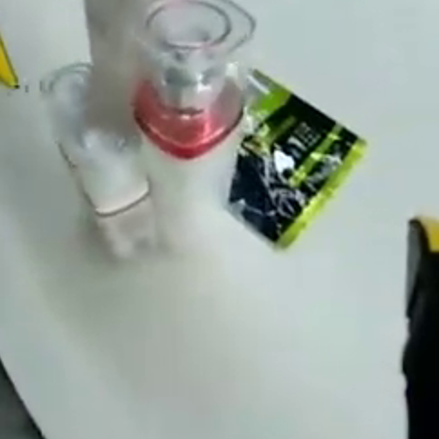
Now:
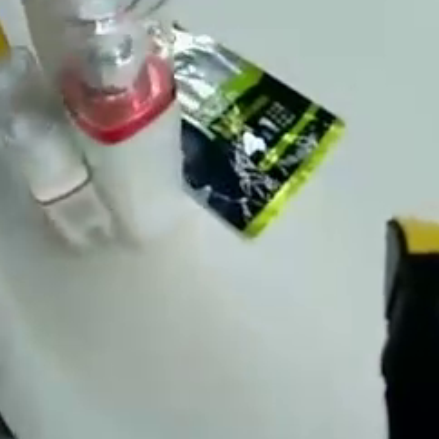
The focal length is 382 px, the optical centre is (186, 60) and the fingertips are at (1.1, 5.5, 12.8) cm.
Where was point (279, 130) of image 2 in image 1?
[307, 149]
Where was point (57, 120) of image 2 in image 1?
[127, 136]
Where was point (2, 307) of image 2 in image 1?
[33, 311]
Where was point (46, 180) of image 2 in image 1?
[109, 193]
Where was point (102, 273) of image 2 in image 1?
[140, 280]
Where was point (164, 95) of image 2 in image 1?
[234, 116]
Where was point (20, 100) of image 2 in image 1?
[94, 115]
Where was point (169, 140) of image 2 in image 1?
[229, 157]
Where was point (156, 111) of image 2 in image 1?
[228, 131]
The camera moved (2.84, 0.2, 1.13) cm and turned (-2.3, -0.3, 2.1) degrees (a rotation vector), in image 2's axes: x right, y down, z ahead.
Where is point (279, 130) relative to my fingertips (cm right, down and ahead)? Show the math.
Match in image 1: (307, 149)
Lens distortion: too large to triangulate
Depth ~ 27.0 cm
Right of the camera ~ 6.8 cm
Down from the camera ~ 5.1 cm
Offset = (right, down, depth) - fingertips = (6.8, 5.1, 27.0) - (1.1, 5.5, 12.8) = (5.7, -0.4, 14.2) cm
Between the fingers? no
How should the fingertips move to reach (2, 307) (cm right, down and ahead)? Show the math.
Match in image 1: (33, 311)
Lens distortion: too large to triangulate
Depth ~ 17.8 cm
Right of the camera ~ -11.3 cm
Down from the camera ~ 15.2 cm
Offset = (right, down, depth) - fingertips = (-11.3, 15.2, 17.8) - (1.1, 5.5, 12.8) = (-12.4, 9.7, 5.0) cm
Between the fingers? no
